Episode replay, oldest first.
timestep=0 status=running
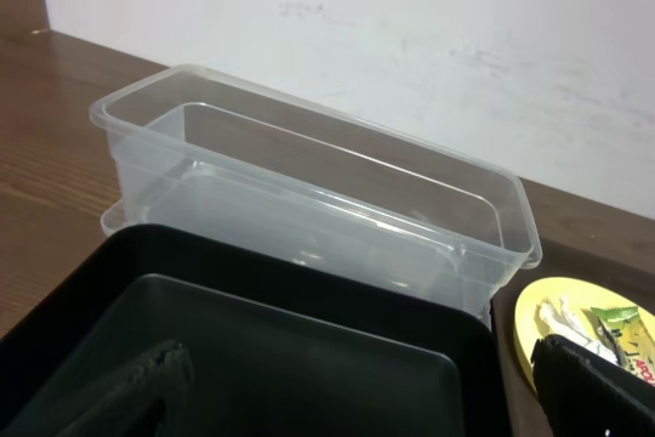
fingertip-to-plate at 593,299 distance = 37.0 centimetres
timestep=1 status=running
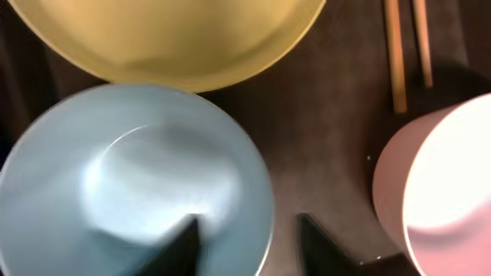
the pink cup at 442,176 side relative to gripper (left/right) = right
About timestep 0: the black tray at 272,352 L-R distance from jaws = 5.8 centimetres left
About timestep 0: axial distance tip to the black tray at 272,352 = 12.5 centimetres
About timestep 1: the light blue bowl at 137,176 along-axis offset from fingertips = 5.3 centimetres
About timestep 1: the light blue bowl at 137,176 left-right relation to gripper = left
